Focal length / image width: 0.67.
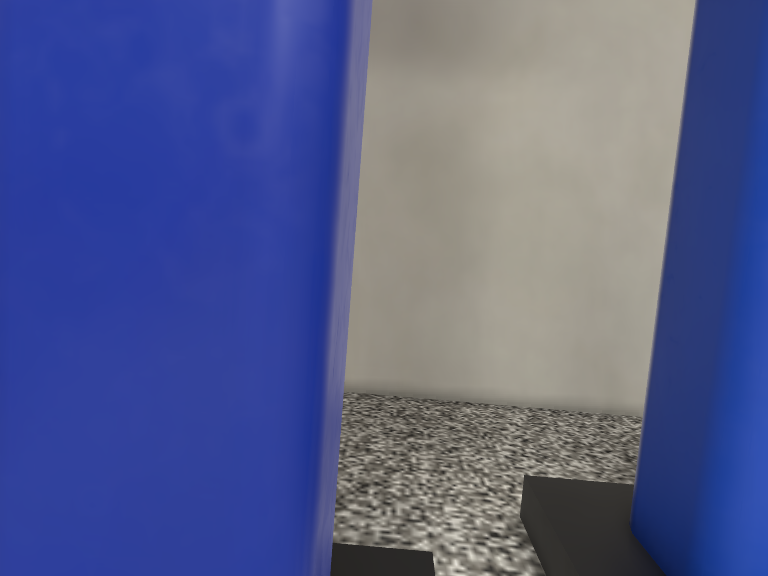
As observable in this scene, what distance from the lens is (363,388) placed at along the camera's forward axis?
1244mm

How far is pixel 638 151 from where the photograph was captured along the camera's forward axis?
3.873ft

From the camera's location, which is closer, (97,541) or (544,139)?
(97,541)

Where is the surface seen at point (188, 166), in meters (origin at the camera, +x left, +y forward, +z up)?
(0.085, 0.225, 0.053)

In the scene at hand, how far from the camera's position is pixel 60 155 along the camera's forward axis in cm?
22.6

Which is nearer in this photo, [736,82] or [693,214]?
[736,82]

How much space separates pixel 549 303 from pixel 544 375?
0.171 metres

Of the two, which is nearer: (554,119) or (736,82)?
(736,82)

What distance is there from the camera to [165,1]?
0.220 metres

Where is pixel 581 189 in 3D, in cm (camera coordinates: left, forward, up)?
(-45.2, 119.1, 22.5)

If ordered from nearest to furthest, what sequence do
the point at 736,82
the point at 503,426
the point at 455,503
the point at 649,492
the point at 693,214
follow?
the point at 736,82, the point at 693,214, the point at 649,492, the point at 455,503, the point at 503,426

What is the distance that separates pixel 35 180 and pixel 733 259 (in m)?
0.508

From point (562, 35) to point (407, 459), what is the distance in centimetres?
96.8

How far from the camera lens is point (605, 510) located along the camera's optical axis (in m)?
0.635

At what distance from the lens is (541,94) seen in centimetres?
117.5

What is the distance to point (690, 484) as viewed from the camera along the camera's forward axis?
1.590 feet

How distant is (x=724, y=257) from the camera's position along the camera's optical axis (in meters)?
0.462

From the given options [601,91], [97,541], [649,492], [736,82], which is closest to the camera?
[97,541]

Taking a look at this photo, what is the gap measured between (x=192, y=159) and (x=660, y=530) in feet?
1.844

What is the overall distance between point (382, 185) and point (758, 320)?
87.1 cm

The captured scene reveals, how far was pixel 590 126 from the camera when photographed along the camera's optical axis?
1.178 m

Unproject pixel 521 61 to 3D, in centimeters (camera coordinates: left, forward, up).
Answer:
(-30.9, 117.0, 50.9)

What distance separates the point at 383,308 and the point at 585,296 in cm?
47.1
